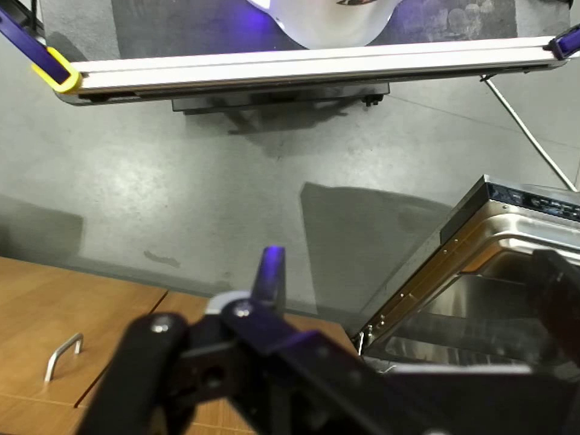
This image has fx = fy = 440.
estimated depth of the metal rail at (x=314, y=67): 49.4 cm.
range offset point (x=512, y=163) behind point (x=446, y=283): 61.2 cm.
distance camera to point (x=400, y=400): 7.3 cm.
